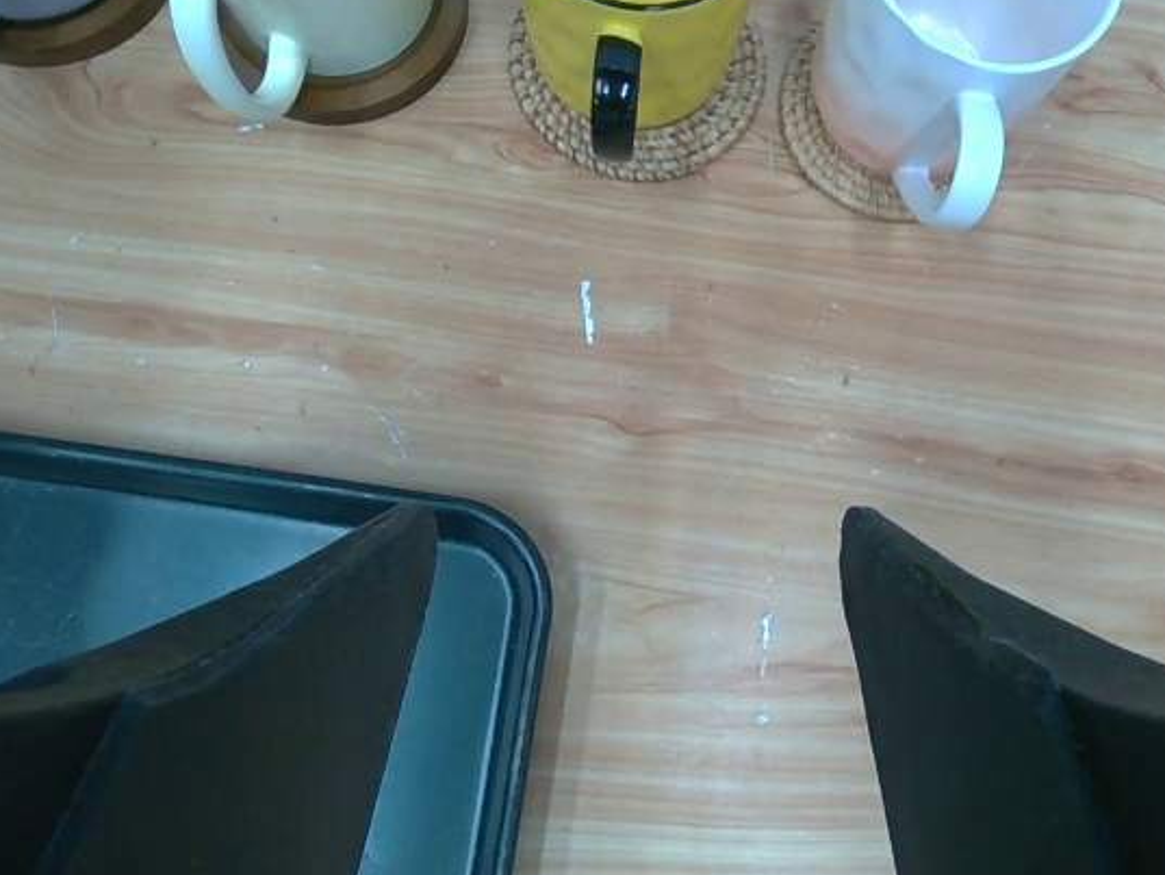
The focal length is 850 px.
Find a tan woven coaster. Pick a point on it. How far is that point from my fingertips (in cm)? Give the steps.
Where the fingertips would meet: at (633, 529), depth ≈ 14.9 cm
Tan woven coaster: at (866, 194), depth ≈ 35.0 cm
Ahead = object depth − fingertip depth = 35.0 − 14.9 = 20.1 cm
Right of the fingertips ≈ 8.8 cm
Down from the fingertips ≈ -11.2 cm
Distance = √(ahead² + right² + down²) = √(20.1² + 8.8² + (-11.2)²) = 24.6 cm
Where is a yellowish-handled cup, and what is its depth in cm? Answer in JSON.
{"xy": [656, 27], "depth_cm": 26.8}
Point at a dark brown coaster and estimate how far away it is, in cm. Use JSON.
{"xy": [72, 37], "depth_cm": 32.8}
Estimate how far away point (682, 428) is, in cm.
33.4
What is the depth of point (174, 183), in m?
0.333
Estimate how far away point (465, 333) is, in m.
0.333
